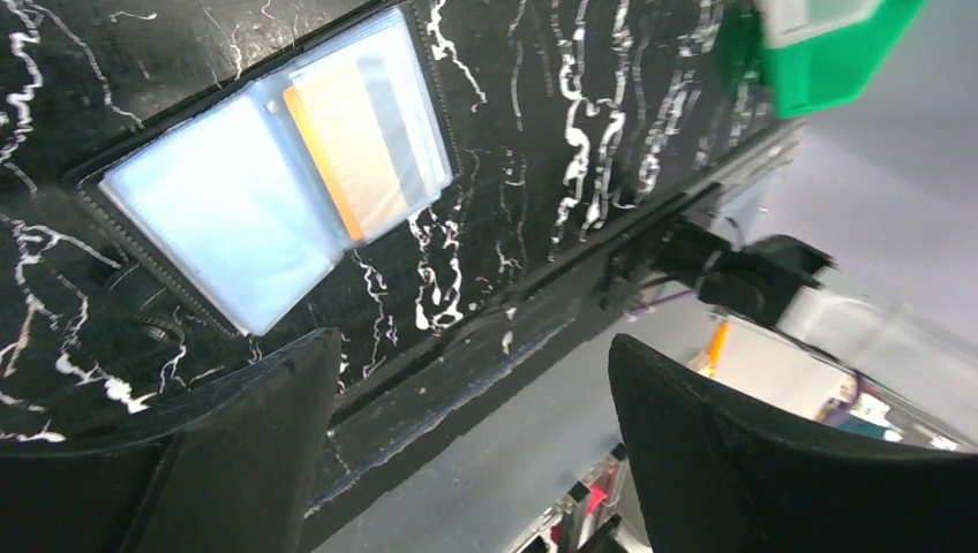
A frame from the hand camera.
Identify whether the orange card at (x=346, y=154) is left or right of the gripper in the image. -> left
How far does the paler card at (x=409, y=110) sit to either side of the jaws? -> left: 3.1 cm
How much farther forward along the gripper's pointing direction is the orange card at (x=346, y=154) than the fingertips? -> 11.0 cm
